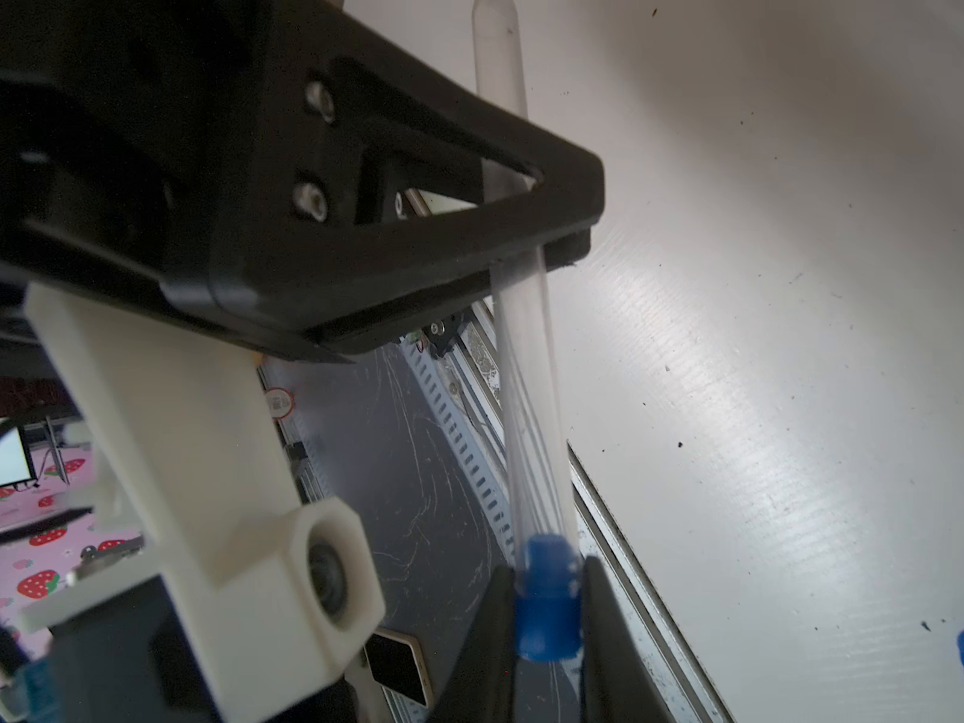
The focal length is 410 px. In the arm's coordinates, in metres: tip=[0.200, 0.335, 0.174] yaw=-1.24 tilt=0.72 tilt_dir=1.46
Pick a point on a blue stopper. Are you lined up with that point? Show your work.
Blue stopper: at (547, 616)
Where the gripper would land, going straight down: (729, 410)
Gap right in the image: about 0.010 m (measured parallel to the ground, though from here the point appears left of the landing spot)
Gap up in the image: about 0.004 m
Image right, in the arm's axes = (cos(yaw), sin(yaw)) = (cos(-1.24), sin(-1.24)) = (0.325, -0.946)
Image up, in the arm's axes = (-sin(yaw), cos(yaw)) = (0.946, 0.325)
Move = gap right * image right + gap up * image up = 0.010 * (0.325, -0.946) + 0.004 * (0.946, 0.325) = (0.007, -0.008) m
New position = tip + move = (0.200, 0.335) + (0.007, -0.008) = (0.207, 0.327) m
Distance to move = sqrt(0.007^2 + (-0.008)^2) = 0.011 m
Lined up (within 0.02 m)? 0.011 < 0.02, so yes
